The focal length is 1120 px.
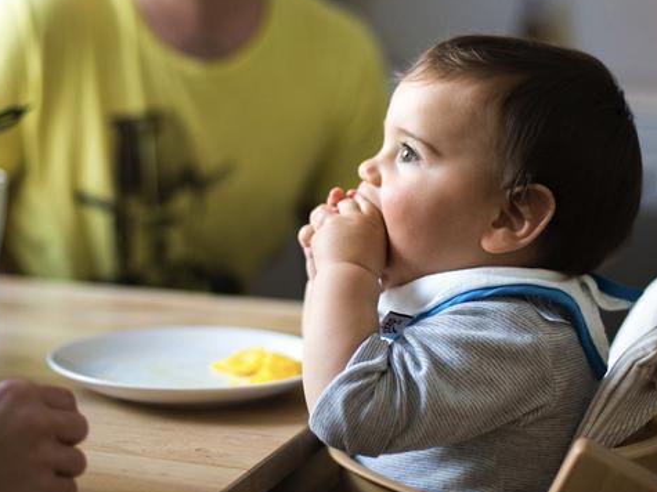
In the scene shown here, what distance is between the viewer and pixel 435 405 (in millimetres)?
802

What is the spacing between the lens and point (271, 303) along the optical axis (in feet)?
4.76

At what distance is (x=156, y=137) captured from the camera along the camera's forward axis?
1.87 m

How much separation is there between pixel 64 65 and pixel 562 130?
114 cm

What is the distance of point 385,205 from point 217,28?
1.05 m

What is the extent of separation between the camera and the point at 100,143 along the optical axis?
1.83 metres

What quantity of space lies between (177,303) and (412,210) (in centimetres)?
59

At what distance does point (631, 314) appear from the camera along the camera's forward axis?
1086 millimetres

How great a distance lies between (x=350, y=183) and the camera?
1.76 metres

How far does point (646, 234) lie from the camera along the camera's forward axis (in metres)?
2.77

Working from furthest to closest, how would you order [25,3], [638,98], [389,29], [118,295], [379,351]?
[389,29], [638,98], [25,3], [118,295], [379,351]

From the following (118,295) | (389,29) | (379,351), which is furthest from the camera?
(389,29)

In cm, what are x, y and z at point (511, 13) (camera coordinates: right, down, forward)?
(55, -70, 333)

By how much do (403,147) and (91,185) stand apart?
3.34 feet

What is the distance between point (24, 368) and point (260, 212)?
843mm

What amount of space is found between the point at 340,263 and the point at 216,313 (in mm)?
525

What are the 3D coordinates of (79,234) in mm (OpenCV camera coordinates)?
(-411, -19, 1863)

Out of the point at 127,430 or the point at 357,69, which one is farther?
the point at 357,69

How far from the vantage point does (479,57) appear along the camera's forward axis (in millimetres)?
903

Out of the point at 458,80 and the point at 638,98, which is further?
the point at 638,98

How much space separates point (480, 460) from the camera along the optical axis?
843 millimetres

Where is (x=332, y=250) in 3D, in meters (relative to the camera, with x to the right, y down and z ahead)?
(0.00, 0.00, 0.90)
